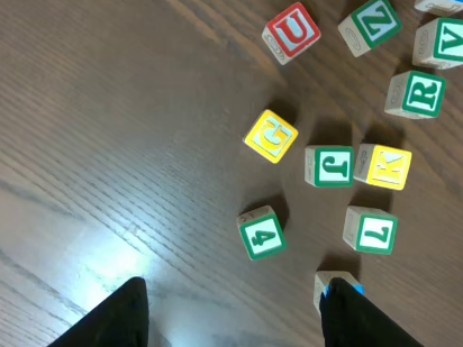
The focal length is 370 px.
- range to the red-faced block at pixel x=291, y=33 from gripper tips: 21.6 cm
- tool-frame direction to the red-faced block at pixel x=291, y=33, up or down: up
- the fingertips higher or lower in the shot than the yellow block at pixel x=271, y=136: lower
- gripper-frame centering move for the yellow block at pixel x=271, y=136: 2.8 cm right, then 2.3 cm down
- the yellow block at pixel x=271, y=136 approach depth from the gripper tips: 18.1 cm
